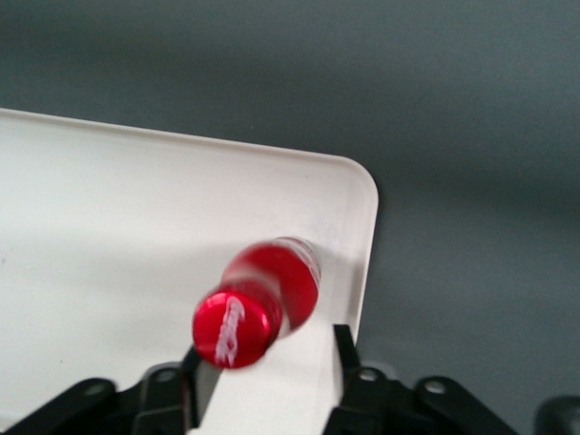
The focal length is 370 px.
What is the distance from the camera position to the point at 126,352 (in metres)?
0.31

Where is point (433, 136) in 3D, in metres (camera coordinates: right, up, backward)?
(0.117, 0.066, -0.298)

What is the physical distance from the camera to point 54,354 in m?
0.31

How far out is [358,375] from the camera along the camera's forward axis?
106 mm

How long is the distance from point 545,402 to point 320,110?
0.972ft

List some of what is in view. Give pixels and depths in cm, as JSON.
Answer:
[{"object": "tray", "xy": [128, 225], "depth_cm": 31.2}, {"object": "bottle", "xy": [260, 307], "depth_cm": 12.4}]

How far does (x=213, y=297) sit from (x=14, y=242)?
11.24 inches

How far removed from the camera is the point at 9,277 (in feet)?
1.04

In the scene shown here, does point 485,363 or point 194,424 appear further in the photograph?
point 485,363

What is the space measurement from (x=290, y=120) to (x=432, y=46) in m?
0.13

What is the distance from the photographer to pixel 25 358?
31.5cm

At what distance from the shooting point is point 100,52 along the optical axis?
0.32 m

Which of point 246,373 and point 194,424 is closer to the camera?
point 194,424

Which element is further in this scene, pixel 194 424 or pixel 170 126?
pixel 170 126

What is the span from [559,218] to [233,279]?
0.28 metres

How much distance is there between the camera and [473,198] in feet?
0.97

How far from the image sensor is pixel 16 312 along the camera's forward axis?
0.32 m

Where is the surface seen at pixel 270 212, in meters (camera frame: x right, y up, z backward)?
(-0.016, 0.004, -0.304)
